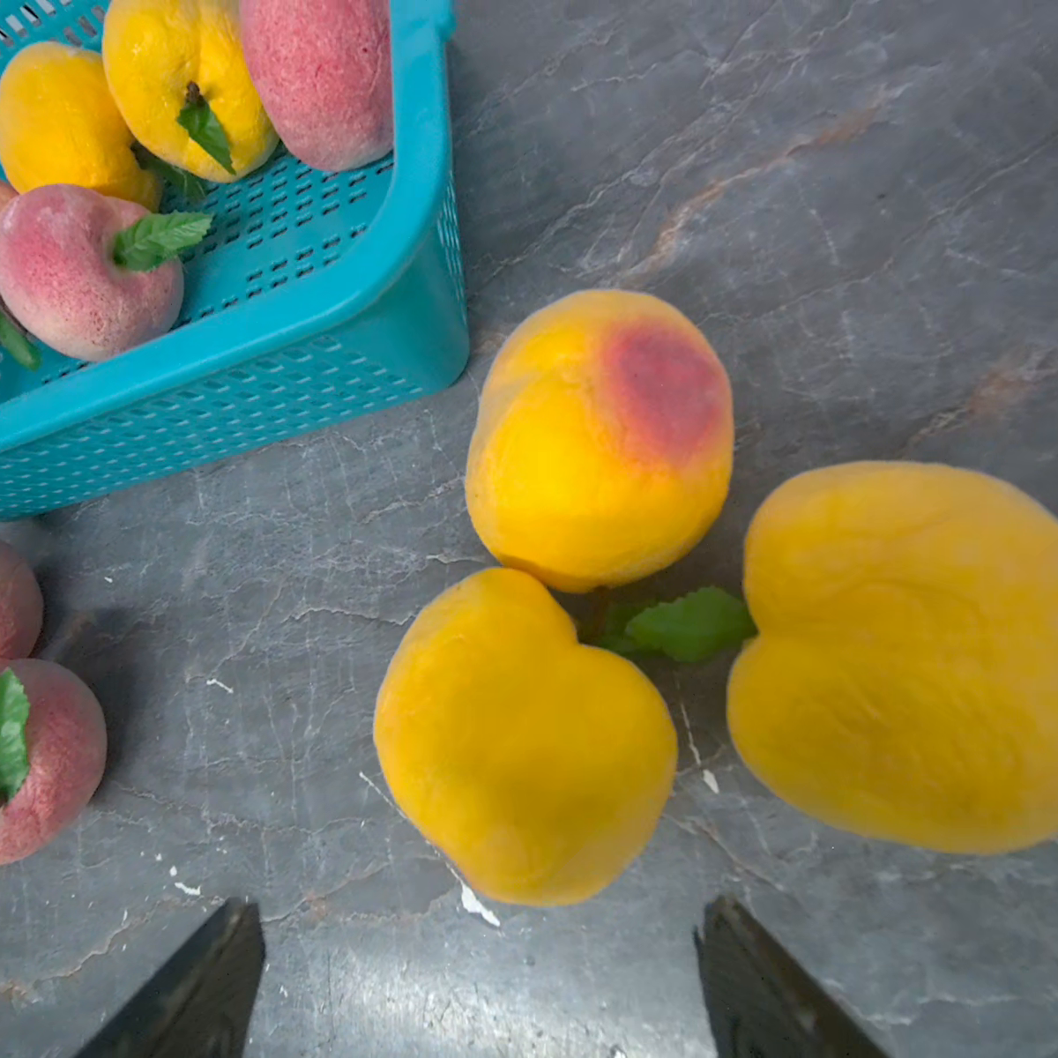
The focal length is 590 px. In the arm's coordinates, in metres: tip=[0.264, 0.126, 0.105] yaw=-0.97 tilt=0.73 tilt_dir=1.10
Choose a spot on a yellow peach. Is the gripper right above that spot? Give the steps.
Yellow peach: pixel (519, 733)
Going straight down, the gripper lands at: (559, 800)
Error right in the image ≈ -0.010 m
Error up in the image ≈ 0.013 m
Image right, in the arm's axes = (cos(yaw), sin(yaw)) = (cos(-0.97), sin(-0.97)) = (0.565, -0.825)
Image up, in the arm's axes = (-sin(yaw), cos(yaw)) = (0.825, 0.565)
Move = error right × image right + error up × image up = -0.010 × (0.565, -0.825) + 0.013 × (0.825, 0.565) = (0.005, 0.016) m
Goal = tip + move = (0.264, 0.126) + (0.005, 0.016) = (0.269, 0.142) m
Distance to move = √(0.005² + 0.016²) = 0.017 m
Lined up (within 0.02 m)? 0.017 < 0.02, so yes
